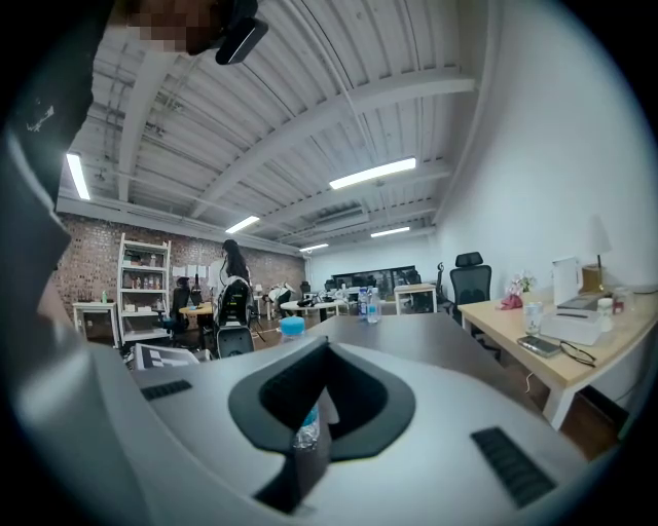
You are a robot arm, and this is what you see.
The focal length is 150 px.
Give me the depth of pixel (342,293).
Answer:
Roughly 244.6 centimetres.
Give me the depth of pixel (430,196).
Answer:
Roughly 372.4 centimetres.
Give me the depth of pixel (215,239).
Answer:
Roughly 379.5 centimetres.
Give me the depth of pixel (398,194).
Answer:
Roughly 364.1 centimetres.
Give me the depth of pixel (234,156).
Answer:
Roughly 196.7 centimetres.
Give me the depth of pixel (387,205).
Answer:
Roughly 409.6 centimetres.
